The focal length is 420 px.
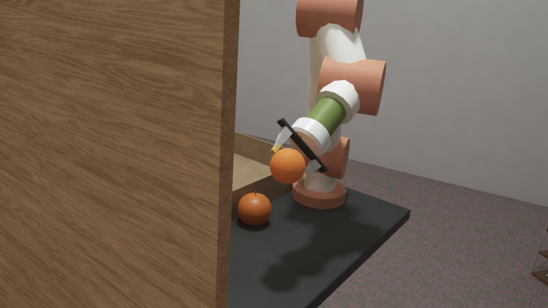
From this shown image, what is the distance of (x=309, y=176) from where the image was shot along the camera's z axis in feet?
3.435

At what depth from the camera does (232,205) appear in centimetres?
93.9

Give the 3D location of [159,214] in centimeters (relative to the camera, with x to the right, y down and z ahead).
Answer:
(-13.6, 7.1, 49.9)

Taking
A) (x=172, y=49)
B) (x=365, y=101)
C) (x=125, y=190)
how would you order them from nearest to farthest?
(x=172, y=49) → (x=125, y=190) → (x=365, y=101)

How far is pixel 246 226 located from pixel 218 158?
21.44 inches

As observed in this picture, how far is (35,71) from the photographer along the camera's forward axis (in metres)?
0.607

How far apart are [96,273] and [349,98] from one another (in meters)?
0.509

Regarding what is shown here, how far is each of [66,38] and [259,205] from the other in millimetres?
508

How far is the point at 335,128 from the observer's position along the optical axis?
2.494 ft

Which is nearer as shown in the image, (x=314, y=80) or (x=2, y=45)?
(x=2, y=45)

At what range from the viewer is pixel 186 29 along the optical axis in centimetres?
39.8

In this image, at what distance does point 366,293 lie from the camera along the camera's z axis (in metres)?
2.177

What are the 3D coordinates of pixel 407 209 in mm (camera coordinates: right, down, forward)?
(339, 142, 1068)

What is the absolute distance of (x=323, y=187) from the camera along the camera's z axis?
1.042 metres

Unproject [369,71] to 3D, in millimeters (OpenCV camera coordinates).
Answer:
(173, -150, 768)

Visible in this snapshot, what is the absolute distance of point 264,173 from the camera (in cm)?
121.1

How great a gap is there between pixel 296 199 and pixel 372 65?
41.3cm

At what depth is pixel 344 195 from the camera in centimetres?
106.1

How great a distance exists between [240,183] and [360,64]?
1.641 feet

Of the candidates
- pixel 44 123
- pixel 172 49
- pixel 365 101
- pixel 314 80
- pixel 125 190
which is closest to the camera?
pixel 172 49

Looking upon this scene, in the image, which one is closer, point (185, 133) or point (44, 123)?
point (185, 133)

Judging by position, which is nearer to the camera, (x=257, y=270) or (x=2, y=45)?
(x=2, y=45)

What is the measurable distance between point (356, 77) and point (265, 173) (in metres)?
0.515
